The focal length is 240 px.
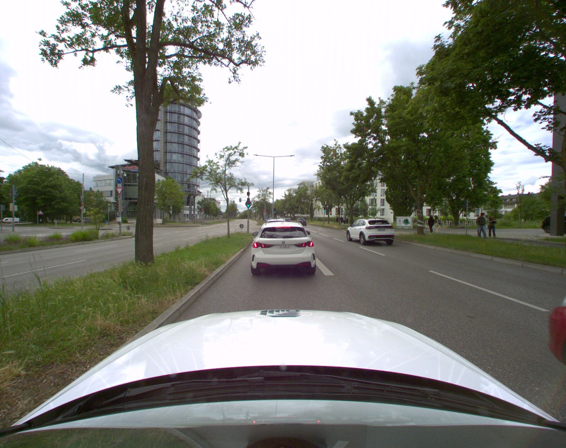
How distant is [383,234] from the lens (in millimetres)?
12748

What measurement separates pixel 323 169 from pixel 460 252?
24391 mm

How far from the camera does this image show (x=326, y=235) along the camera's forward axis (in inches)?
849

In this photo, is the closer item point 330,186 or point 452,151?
point 452,151

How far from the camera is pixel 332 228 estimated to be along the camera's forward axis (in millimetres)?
32726

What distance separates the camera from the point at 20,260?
9912 millimetres

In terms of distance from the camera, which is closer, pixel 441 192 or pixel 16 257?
pixel 16 257

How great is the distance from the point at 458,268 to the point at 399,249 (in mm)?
4857

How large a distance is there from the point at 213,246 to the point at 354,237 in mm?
8803

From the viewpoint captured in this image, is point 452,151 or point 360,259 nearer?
point 360,259

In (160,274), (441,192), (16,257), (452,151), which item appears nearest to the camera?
(160,274)

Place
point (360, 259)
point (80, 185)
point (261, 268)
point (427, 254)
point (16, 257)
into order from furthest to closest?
point (80, 185) → point (16, 257) → point (427, 254) → point (360, 259) → point (261, 268)

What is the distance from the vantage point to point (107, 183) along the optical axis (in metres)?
76.4

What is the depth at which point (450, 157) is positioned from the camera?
14.6 m

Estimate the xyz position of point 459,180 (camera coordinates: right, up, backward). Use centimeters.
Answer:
(2147, 527, -2998)

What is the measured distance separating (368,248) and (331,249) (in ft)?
6.01

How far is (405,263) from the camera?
829 centimetres

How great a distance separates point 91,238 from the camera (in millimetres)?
17648

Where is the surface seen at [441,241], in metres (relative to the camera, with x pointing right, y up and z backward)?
(8.39, -0.88, -13.19)

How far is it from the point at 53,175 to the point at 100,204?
9890mm

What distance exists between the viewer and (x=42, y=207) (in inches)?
1857

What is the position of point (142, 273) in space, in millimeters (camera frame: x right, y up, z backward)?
(-2936, -1013, -5011)

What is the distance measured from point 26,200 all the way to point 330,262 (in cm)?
6268
